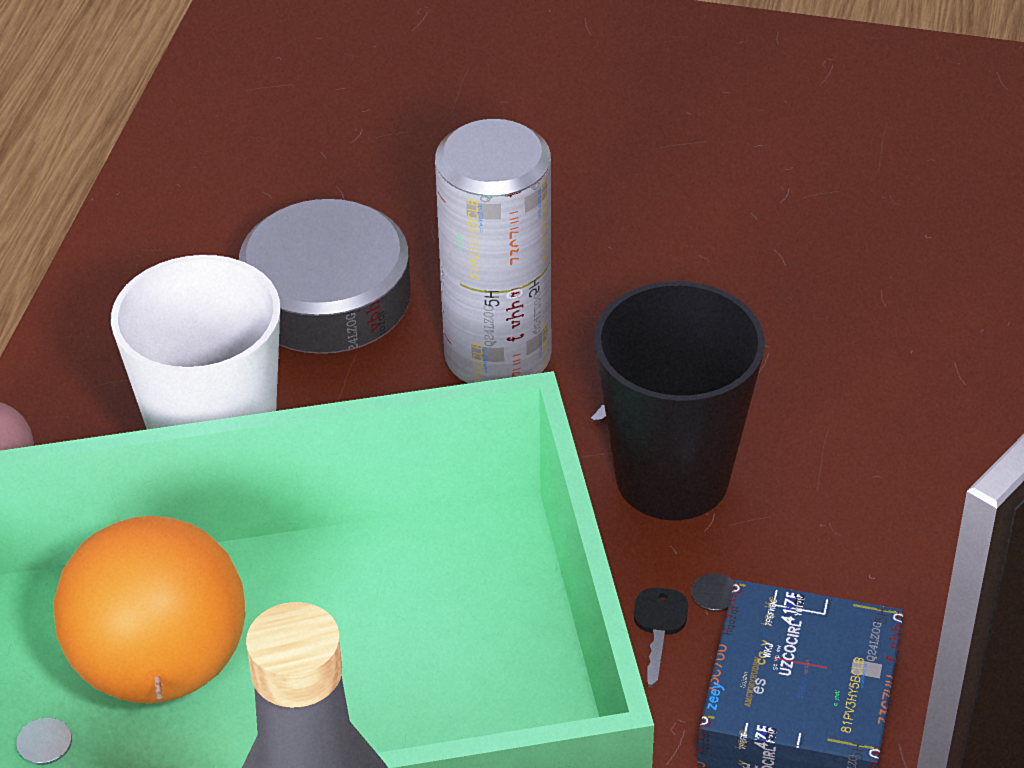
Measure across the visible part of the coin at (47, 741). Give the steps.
Physical span ≈ 2.4 cm
Opposite edges: (16, 741), (71, 741)
Span in the image = 71 − 16 = 55 px
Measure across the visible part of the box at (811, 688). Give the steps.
Physical span ≈ 7.4 cm
Opposite edges: (713, 672), (888, 702)
Span in the image = √((888 − 713)² + (702 − 672)²) = 178 px
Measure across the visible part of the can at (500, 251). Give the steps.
Physical span ≈ 5.2 cm
Opposite edges: (439, 251), (550, 251)
Span in the image = 550 − 439 = 111 px
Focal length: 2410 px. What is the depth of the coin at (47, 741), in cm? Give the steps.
Depth = focal length × physical span ÷ span in the image = 2410 × 2.4 ÷ 55 = 105.2 cm
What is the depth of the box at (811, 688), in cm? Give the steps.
Depth = focal length × physical span ÷ span in the image = 2410 × 7.4 ÷ 178 = 100.2 cm
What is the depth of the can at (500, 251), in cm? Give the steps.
Depth = focal length × physical span ÷ span in the image = 2410 × 5.2 ÷ 111 = 112.9 cm
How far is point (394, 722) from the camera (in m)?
1.037
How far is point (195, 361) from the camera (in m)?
1.135
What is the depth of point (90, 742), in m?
1.032
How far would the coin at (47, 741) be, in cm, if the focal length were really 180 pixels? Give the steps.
Depth = focal length × physical span ÷ span in the image = 180 × 2.4 ÷ 55 = 7.9 cm
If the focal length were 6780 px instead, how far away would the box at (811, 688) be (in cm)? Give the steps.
Depth = focal length × physical span ÷ span in the image = 6780 × 7.4 ÷ 178 = 281.9 cm
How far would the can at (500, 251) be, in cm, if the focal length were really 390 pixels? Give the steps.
Depth = focal length × physical span ÷ span in the image = 390 × 5.2 ÷ 111 = 18.3 cm
